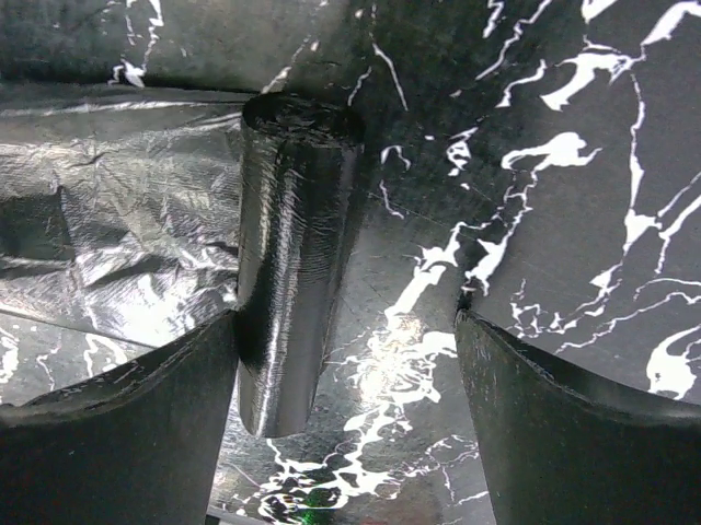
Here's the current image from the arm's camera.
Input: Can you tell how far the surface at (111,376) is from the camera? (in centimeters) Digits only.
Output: 8.9
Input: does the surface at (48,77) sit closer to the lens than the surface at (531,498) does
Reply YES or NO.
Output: NO
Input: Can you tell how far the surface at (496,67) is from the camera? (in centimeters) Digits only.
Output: 10.2
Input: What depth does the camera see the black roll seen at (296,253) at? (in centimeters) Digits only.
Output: 11.7
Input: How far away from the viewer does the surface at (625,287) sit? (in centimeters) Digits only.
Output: 13.6
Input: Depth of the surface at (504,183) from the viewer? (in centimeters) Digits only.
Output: 11.9
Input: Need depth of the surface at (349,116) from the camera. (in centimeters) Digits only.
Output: 10.9
